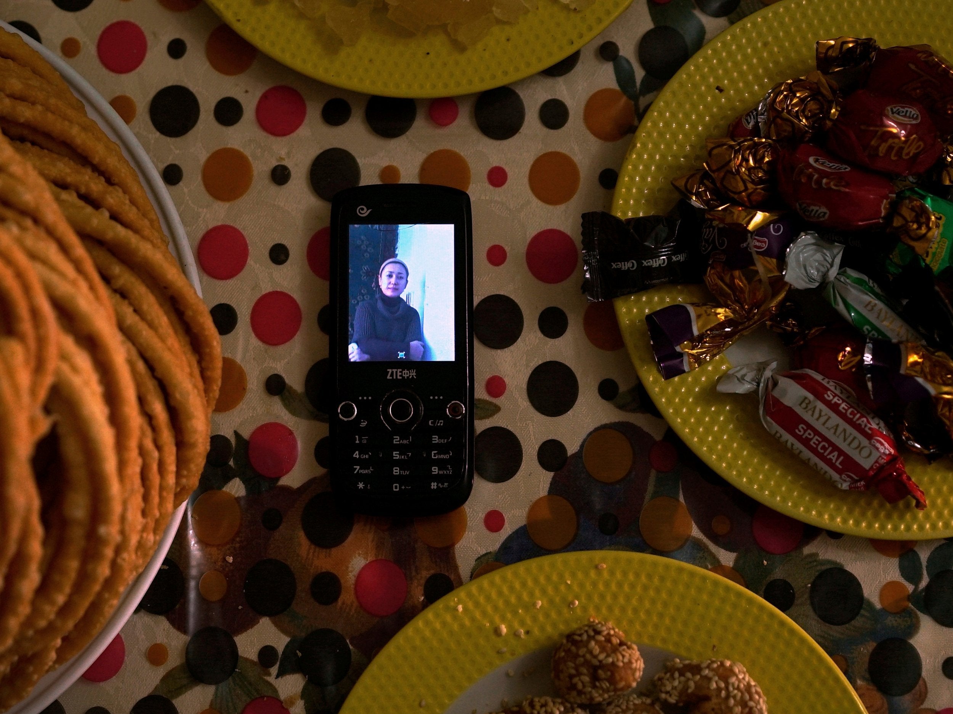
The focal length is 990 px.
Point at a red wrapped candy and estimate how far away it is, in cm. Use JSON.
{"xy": [832, 189], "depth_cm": 31.0}
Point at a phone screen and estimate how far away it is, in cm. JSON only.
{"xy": [401, 292], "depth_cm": 33.1}
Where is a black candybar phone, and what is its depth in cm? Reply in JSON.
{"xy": [401, 349], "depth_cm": 33.0}
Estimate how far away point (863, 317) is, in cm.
31.8
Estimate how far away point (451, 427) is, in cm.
32.7
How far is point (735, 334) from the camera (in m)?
0.33
